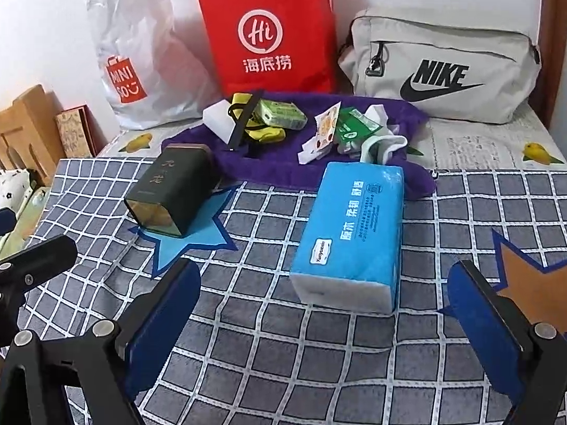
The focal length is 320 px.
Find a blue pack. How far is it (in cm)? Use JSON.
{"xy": [348, 259], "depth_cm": 26.4}
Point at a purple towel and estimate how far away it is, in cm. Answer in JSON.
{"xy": [272, 165], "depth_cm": 41.5}
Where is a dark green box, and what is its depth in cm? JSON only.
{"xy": [165, 200], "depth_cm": 34.7}
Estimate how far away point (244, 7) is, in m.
0.505
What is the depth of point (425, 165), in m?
0.446
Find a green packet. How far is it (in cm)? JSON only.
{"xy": [356, 127], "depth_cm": 42.5}
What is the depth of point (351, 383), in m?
0.216
